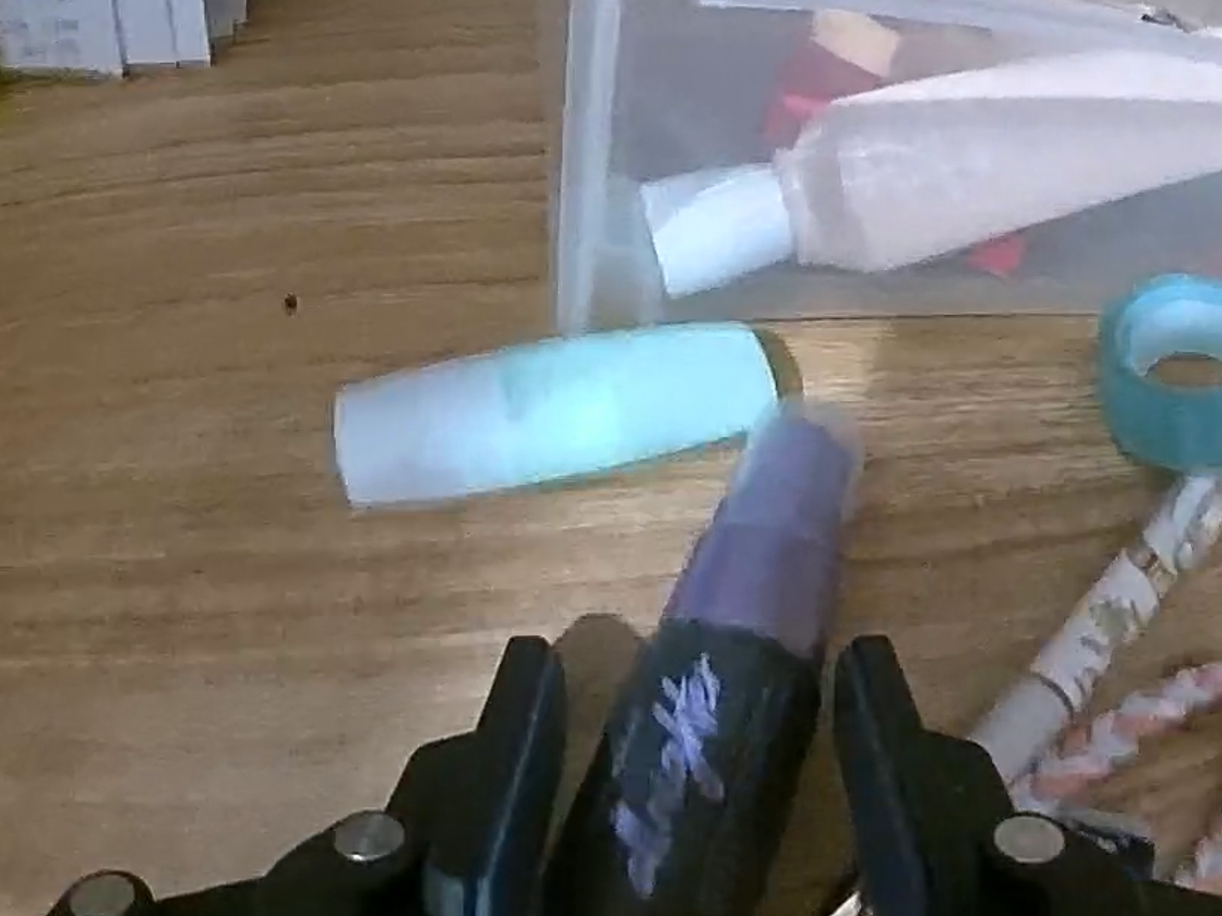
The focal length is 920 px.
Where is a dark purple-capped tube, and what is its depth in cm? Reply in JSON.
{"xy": [676, 821], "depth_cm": 9.7}
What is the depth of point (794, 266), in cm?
15.8
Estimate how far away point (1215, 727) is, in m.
0.139
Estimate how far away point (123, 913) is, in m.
0.061
